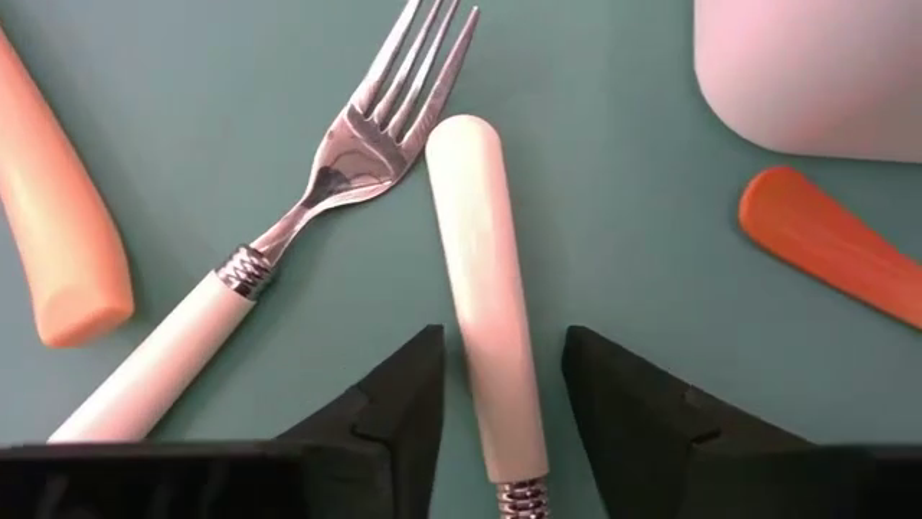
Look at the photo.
If you measured the white fork handle at (484,289) with a tape, what would you get along its longest side?
A) 8 centimetres
B) 30 centimetres
C) 12 centimetres
D) 19 centimetres
=> A)
How far off is the orange handle at (58,231) from whoever took this picture?
A) 29 centimetres
B) 17 centimetres
C) 10 centimetres
D) 50 centimetres
=> C)
What distance is the white fork handle at (484,289) from the camera at?
A) 15 centimetres
B) 10 centimetres
=> B)
